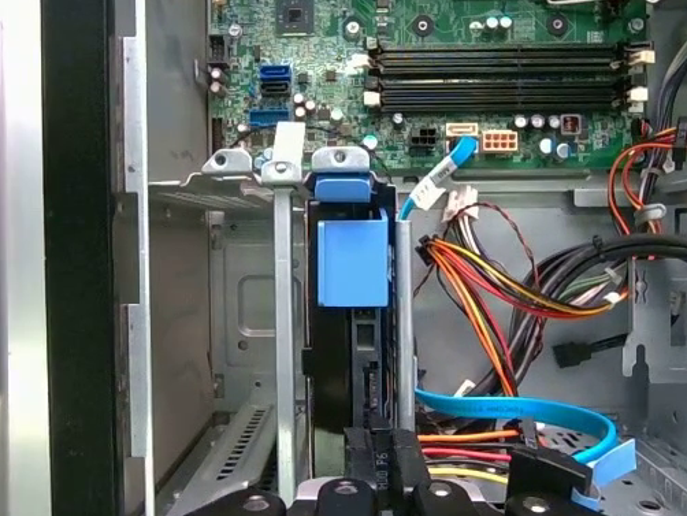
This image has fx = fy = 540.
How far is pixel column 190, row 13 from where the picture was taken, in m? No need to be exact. 0.28 m or so.
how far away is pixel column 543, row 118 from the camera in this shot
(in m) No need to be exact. 0.29 m.
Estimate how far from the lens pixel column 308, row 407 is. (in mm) About 172 mm.
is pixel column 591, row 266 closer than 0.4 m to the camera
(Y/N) Y.
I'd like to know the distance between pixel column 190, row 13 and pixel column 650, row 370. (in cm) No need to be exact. I get 29 cm.
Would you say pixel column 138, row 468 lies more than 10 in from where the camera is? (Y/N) N.
